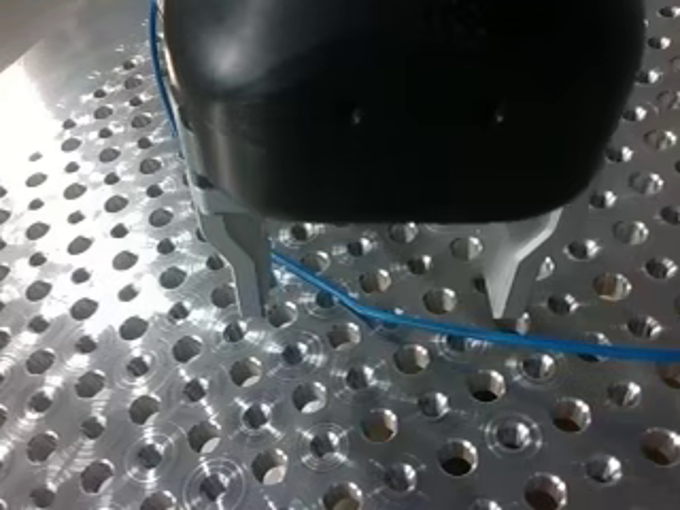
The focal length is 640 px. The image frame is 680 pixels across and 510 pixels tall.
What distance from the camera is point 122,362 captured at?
184 millimetres

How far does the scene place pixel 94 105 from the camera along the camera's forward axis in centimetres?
26.8

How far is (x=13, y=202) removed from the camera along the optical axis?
237 mm

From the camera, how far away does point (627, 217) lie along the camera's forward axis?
0.185 metres

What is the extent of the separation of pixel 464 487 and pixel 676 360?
6.0cm

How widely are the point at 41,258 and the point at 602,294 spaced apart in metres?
0.176

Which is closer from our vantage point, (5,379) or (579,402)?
(579,402)

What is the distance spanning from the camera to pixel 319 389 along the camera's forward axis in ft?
0.551

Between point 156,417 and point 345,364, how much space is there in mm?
52

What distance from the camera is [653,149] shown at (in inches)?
7.88

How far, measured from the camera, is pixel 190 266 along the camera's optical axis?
0.203 metres

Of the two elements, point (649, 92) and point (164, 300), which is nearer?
point (164, 300)

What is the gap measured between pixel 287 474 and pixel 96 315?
0.271ft

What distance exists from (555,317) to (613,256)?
0.085 feet

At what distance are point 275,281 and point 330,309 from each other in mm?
21

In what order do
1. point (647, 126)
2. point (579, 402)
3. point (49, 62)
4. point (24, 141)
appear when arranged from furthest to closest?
point (49, 62) > point (24, 141) > point (647, 126) > point (579, 402)

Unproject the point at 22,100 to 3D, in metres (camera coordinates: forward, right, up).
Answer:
(0.280, -0.137, 0.066)

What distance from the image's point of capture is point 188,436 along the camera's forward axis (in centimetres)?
16.5

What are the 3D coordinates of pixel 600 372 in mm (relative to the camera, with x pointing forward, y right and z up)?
(158, 63, -29)

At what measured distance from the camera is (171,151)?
0.241 meters

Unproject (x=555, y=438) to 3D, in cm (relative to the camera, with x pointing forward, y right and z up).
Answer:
(14.9, 5.0, -4.3)

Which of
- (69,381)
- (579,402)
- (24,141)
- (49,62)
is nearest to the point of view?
(579,402)

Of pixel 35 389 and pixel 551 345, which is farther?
pixel 35 389
